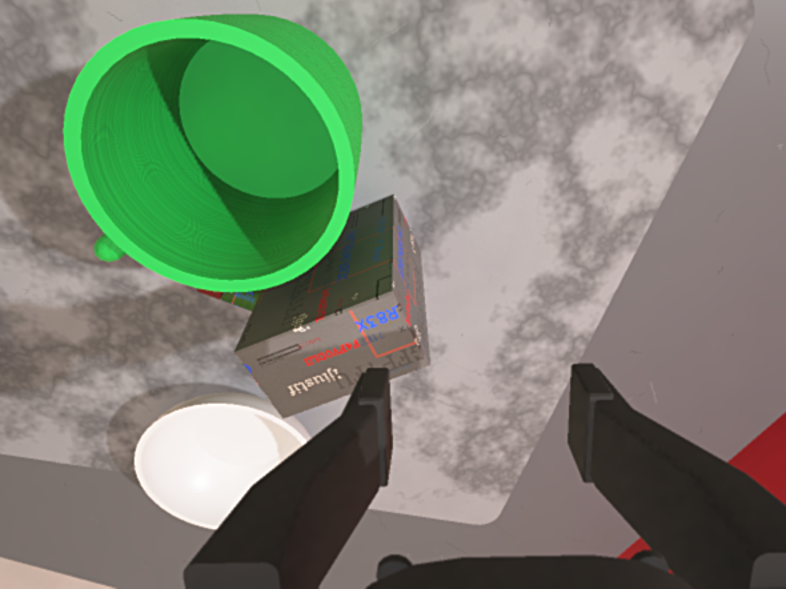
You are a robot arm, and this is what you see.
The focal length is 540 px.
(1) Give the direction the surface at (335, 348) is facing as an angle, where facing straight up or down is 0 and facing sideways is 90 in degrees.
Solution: 0
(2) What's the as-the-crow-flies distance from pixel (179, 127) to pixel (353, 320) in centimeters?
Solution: 12.9
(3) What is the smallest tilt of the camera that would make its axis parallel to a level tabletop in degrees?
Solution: 60
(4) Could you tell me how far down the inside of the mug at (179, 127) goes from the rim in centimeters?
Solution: 7.9
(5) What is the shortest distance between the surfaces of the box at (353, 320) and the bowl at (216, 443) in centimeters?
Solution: 6.0
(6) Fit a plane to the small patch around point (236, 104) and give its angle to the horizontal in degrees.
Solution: 0
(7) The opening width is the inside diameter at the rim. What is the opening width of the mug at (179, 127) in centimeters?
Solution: 8.0
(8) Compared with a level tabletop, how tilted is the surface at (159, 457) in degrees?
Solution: 59
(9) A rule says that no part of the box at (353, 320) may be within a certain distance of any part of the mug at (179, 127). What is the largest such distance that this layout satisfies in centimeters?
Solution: 1.2
